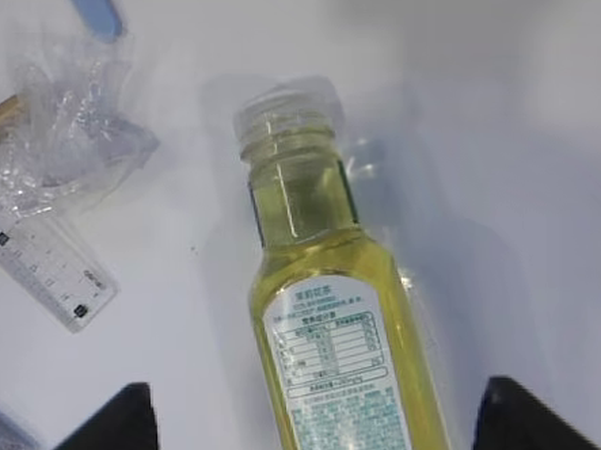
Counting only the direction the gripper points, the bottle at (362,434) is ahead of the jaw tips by three inches.
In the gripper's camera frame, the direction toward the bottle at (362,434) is down.
